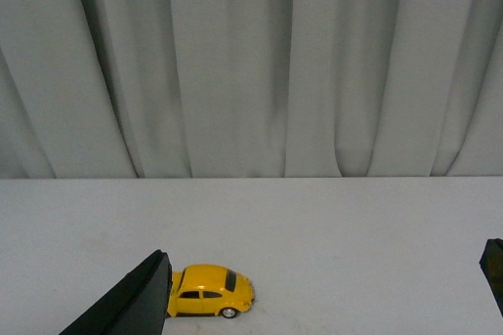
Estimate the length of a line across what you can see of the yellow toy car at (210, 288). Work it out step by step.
Real size: about 5.0 cm
Opposite edges: (210, 315), (211, 264)
Apparent size = sqrt((211 - 210)^2 + (315 - 264)^2) = 51 px
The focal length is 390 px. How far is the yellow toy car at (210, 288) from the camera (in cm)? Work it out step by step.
Distance = focal length * real size / apparent size = 390 * 5.0 / 51 = 38.2 cm
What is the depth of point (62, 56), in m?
0.505
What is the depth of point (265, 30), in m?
0.486
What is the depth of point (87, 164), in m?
0.619
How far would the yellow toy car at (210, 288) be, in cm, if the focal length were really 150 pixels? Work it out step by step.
Distance = focal length * real size / apparent size = 150 * 5.0 / 51 = 14.7 cm
